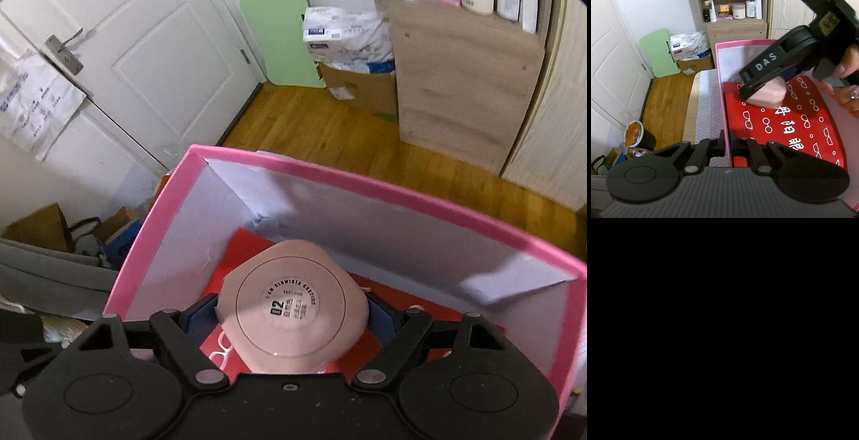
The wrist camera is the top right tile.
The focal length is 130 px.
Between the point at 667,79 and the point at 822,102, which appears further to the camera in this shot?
the point at 667,79

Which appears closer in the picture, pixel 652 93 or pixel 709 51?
pixel 709 51

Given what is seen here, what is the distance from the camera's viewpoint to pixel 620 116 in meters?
0.802

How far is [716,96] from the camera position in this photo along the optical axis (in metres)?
0.262

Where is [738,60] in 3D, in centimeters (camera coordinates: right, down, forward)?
(2.1, -8.1, 22.1)

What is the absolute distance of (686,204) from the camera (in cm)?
3.6

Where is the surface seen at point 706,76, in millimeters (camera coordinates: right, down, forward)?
(-52, -69, 305)

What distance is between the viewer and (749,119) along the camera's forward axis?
7.57 inches

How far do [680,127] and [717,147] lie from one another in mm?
1010

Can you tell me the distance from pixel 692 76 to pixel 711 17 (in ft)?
2.271

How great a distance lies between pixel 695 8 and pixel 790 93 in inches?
46.44

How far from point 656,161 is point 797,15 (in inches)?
42.62

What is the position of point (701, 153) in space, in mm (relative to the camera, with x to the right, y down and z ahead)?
(-16, 31, 75)

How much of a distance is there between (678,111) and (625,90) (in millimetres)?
600

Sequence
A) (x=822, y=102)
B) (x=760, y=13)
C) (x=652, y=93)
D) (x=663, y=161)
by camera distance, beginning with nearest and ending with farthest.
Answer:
1. (x=663, y=161)
2. (x=822, y=102)
3. (x=760, y=13)
4. (x=652, y=93)

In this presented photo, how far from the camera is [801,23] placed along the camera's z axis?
2.295 feet

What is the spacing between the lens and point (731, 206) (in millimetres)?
37

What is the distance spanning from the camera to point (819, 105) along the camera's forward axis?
0.190 m

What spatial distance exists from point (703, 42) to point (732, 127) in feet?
3.459

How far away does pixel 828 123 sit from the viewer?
0.169 meters

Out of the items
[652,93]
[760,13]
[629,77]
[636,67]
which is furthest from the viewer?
[652,93]

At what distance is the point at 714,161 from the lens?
0.611 feet
